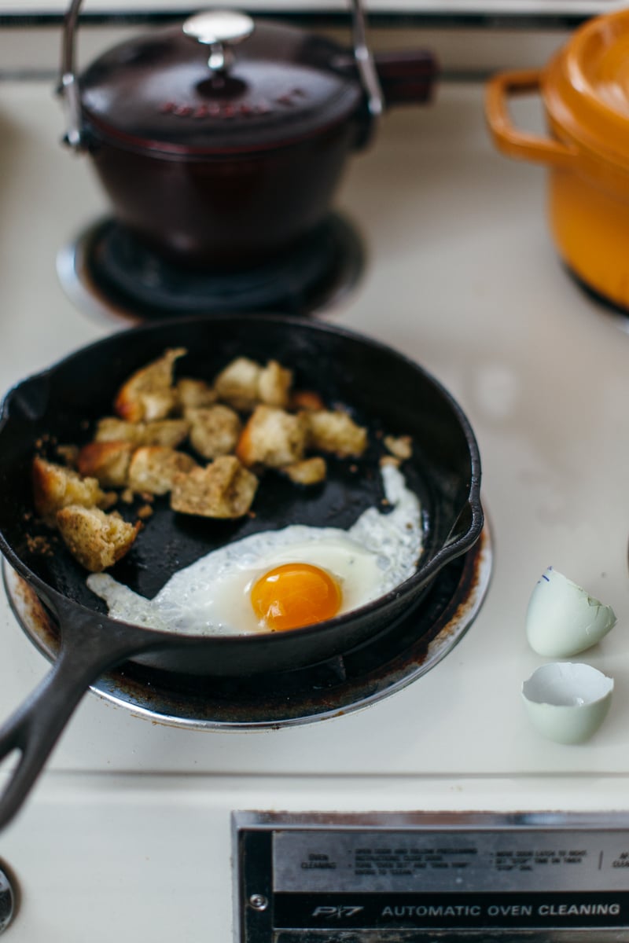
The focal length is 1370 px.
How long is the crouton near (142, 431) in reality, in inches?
1.9
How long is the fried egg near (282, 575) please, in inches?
6.1
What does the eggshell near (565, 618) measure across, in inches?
1.4
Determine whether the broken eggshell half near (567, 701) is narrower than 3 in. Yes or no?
Yes.
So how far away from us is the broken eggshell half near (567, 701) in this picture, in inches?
24.2
